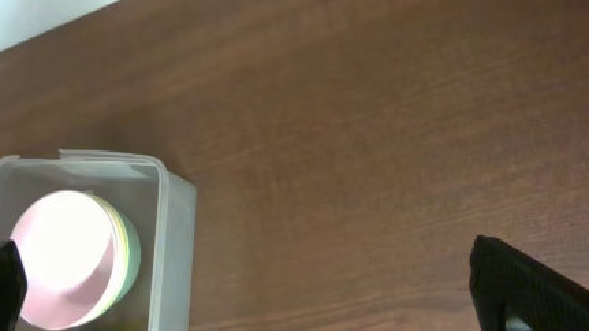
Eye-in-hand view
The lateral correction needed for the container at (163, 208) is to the left.
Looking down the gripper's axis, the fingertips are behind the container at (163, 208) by 23 cm.
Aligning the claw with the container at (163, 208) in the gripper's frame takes 6 cm left and 17 cm down.
